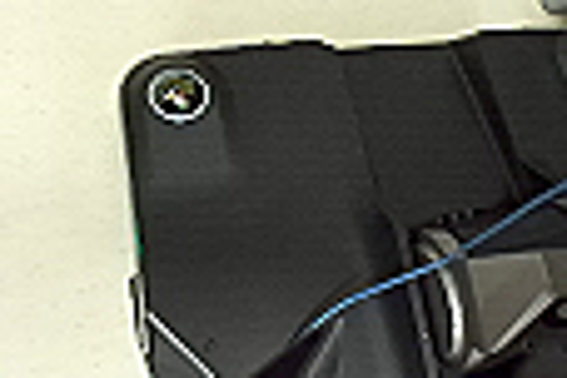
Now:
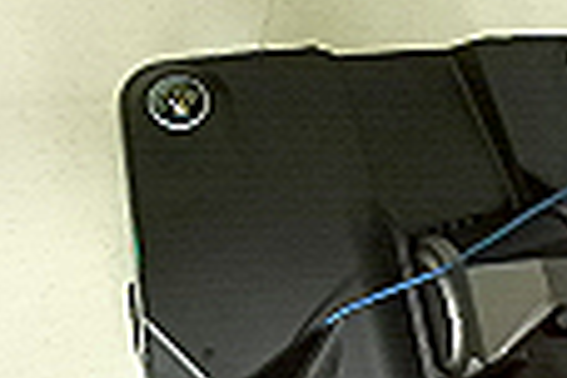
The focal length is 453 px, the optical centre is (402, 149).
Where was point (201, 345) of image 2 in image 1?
[202, 335]
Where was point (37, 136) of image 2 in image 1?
[38, 131]
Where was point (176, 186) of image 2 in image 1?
[177, 179]
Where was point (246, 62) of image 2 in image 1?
[246, 55]
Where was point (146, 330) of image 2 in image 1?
[146, 320]
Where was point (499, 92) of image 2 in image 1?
[500, 85]
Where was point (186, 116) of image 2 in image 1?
[186, 109]
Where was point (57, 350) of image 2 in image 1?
[59, 343]
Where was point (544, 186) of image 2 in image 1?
[544, 179]
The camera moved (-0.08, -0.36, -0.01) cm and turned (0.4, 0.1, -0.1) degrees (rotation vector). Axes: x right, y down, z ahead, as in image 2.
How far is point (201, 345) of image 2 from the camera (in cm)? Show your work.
Same point in image 1: (202, 335)
Lens distortion: small
Corrected for the turn = (202, 335) rotated by (-0.4, -0.1, 0.1) degrees = (200, 339)
Parallax in y = 339 - 345 = -6 px, too small to triangulate
Depth by eye ≈ 38.5 cm
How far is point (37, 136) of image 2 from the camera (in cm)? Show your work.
Same point in image 1: (38, 131)
Lens distortion: small
Corrected for the turn = (38, 131) rotated by (-0.4, -0.1, 0.1) degrees = (37, 134)
Parallax in y = 134 - 136 = -2 px, too small to triangulate
Depth by eye ≈ 63.8 cm
